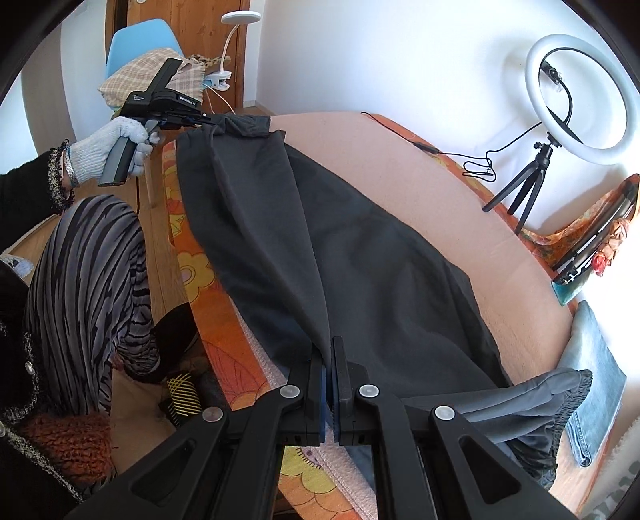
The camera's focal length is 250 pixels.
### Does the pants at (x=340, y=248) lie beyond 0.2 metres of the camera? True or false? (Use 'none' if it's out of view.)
true

